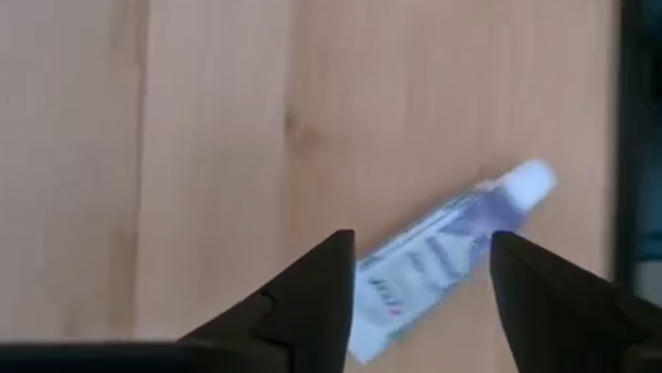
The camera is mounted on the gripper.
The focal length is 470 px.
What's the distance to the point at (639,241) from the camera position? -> About 20.7 cm.
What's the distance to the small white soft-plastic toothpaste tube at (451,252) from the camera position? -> About 17.1 cm.
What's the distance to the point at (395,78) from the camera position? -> About 17.9 cm.
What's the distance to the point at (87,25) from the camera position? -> About 15.5 cm.
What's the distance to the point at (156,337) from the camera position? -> About 16.3 cm.
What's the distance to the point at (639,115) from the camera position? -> About 20.4 cm.
